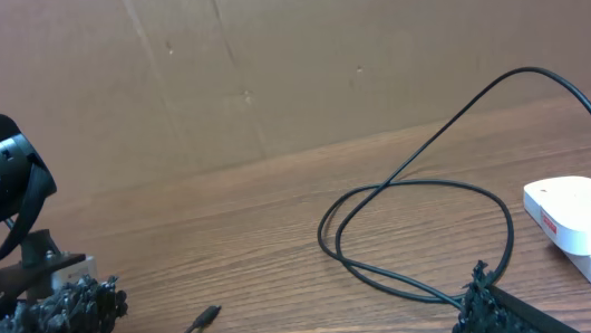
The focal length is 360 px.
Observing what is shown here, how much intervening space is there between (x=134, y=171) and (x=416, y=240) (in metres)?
0.56

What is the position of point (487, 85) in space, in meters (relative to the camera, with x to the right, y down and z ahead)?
(0.302, -0.127, 0.569)

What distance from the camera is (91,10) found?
579mm

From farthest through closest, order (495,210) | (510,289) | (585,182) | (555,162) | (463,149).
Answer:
1. (463,149)
2. (555,162)
3. (495,210)
4. (585,182)
5. (510,289)

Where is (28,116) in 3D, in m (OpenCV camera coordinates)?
(-0.510, -0.095, 0.676)

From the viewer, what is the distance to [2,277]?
0.28 metres

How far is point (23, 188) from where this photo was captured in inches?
9.49

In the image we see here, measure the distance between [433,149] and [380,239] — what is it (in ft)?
0.67

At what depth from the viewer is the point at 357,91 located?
1.949 feet

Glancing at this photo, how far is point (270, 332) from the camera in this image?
1.042ft

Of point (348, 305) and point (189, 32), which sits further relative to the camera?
point (189, 32)

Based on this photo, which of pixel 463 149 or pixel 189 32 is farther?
pixel 189 32

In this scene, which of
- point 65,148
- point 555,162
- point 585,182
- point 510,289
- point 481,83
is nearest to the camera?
point 510,289

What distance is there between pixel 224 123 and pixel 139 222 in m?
0.22

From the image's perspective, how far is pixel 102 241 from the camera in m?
0.56

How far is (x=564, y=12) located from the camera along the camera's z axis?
51.5 cm

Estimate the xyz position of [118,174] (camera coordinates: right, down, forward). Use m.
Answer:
(-0.352, 0.017, 0.713)

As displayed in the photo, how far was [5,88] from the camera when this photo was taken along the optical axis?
65.5 cm

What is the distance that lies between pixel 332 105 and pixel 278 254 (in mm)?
294

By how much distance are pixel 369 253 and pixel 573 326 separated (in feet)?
0.55

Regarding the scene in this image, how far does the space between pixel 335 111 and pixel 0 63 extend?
1.980 feet

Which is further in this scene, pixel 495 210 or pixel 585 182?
pixel 495 210

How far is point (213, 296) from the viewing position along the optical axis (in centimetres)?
37.6
